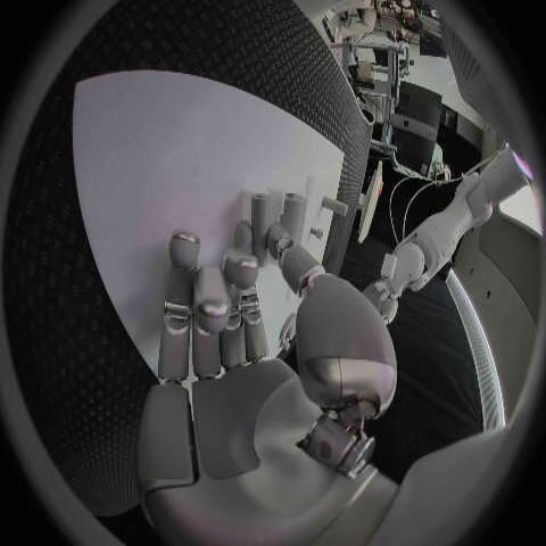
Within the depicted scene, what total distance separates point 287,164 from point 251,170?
0.05 metres

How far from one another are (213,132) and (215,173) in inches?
0.94

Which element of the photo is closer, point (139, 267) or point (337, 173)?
point (139, 267)

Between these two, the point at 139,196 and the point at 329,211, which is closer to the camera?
the point at 139,196

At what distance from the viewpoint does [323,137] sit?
0.631 ft

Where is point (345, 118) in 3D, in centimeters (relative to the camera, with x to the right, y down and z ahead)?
(15.8, -25.3, 23.2)

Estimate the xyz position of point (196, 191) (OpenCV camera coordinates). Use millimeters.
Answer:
(-49, -44, 92)

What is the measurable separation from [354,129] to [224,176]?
38.6 centimetres

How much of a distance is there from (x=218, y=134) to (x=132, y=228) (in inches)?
2.95

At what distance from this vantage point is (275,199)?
15.7 cm

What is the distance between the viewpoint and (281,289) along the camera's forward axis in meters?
0.25

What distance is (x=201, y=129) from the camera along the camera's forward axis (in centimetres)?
7.8

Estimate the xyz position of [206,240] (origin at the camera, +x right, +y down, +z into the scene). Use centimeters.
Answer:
(-4.8, -2.0, 11.2)

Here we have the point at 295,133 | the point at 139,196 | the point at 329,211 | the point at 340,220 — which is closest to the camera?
the point at 139,196

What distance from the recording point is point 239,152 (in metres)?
0.11

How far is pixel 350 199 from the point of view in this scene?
451 millimetres

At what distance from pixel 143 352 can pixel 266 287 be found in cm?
15.7

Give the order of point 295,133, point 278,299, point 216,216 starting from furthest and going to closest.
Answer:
1. point 278,299
2. point 295,133
3. point 216,216

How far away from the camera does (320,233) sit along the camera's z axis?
8.99 inches

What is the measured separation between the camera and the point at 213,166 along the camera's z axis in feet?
0.31

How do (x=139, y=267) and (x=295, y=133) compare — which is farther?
(x=295, y=133)

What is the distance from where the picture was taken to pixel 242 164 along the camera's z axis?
0.367ft

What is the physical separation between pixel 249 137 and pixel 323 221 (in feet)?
0.75
